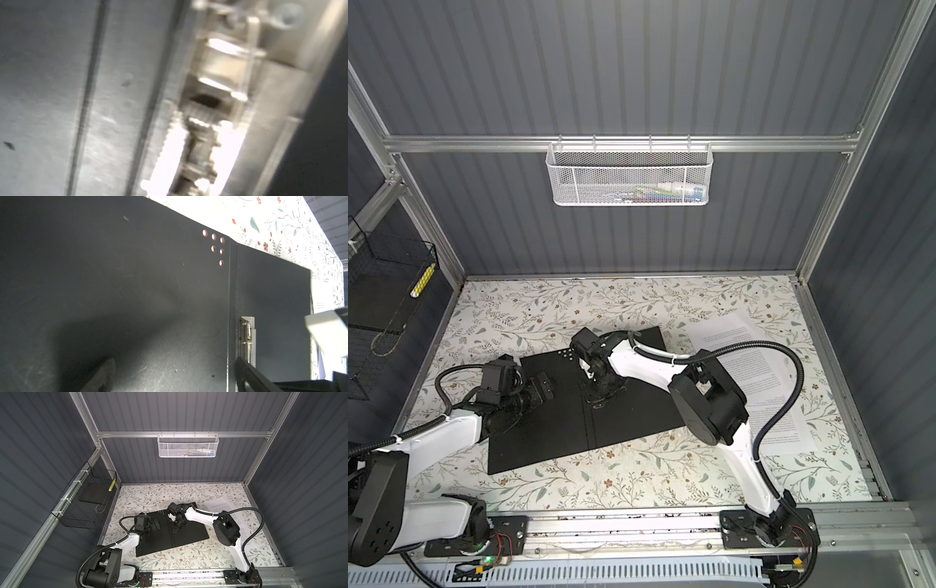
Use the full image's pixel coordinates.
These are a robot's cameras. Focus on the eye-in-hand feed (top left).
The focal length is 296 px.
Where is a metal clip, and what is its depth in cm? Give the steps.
Position in the image: (238, 122)
Endpoints: (171, 108), (281, 161)
Size in pixels = √((281 - 171)² + (161 - 108)²) = 122 px
True size ≈ 3.2 cm
Distance = focal length × true size / size in pixels = 296 × 3.2 / 122 = 7.8 cm
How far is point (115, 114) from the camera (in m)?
0.087
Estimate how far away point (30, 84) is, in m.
0.092
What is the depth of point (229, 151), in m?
0.080
